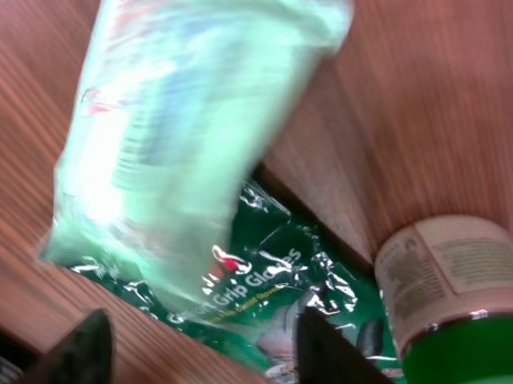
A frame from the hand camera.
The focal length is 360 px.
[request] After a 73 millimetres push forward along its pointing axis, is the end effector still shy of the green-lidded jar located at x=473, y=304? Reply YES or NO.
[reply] NO.
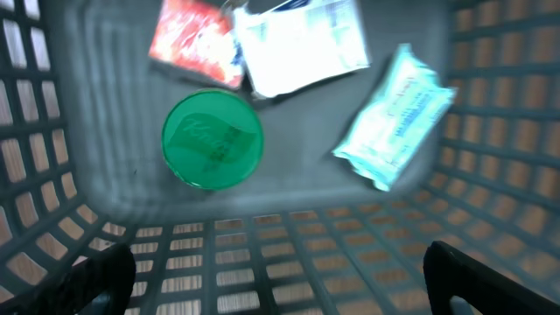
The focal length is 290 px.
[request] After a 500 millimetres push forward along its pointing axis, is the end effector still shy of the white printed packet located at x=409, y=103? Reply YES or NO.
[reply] NO.
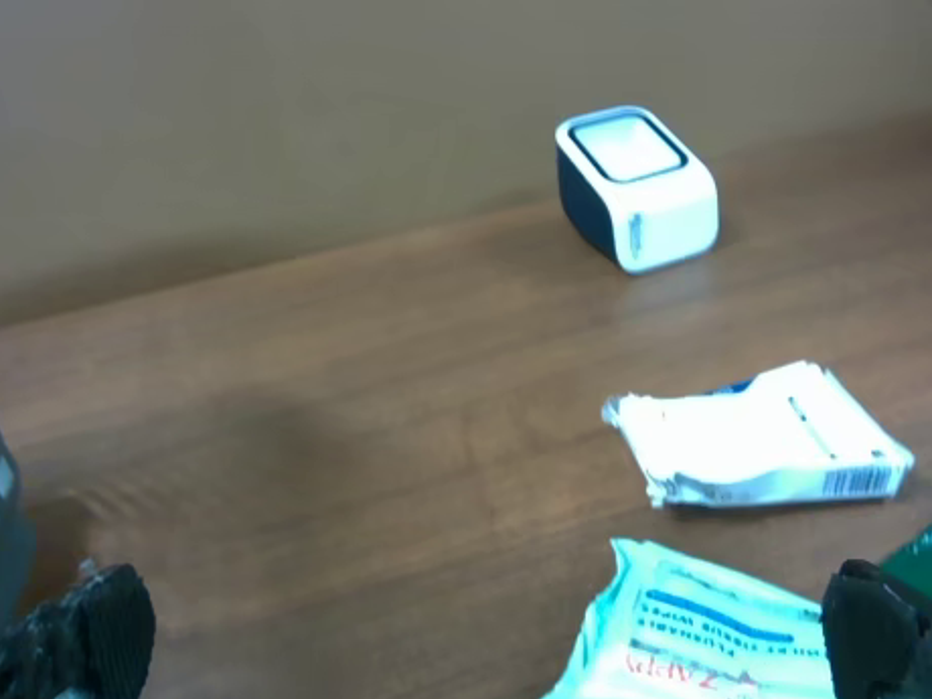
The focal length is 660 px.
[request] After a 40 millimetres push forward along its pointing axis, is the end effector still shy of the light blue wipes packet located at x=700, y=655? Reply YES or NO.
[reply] YES.
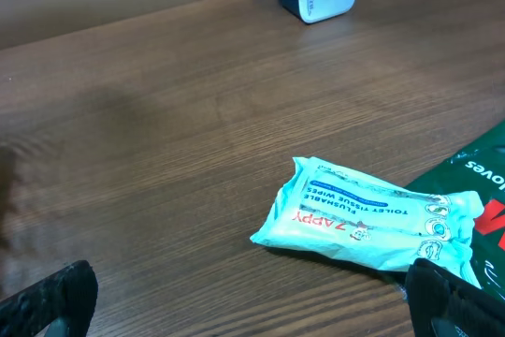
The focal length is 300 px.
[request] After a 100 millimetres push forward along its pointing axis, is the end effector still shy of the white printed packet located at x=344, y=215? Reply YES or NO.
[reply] NO.
